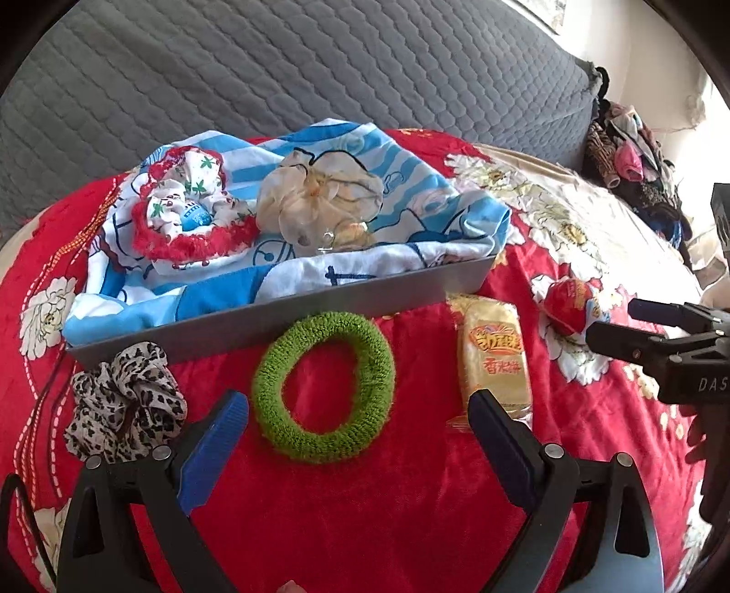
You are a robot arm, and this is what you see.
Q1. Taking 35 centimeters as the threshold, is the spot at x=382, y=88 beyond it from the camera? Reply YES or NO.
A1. YES

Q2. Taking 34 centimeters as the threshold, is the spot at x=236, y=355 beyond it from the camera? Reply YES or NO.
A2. NO

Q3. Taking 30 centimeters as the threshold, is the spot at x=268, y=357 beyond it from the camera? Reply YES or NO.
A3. NO

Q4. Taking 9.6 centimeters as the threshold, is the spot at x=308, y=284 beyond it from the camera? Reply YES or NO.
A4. YES

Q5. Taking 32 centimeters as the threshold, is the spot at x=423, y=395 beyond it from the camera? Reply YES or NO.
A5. NO

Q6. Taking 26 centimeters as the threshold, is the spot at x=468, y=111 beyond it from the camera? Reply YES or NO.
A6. YES

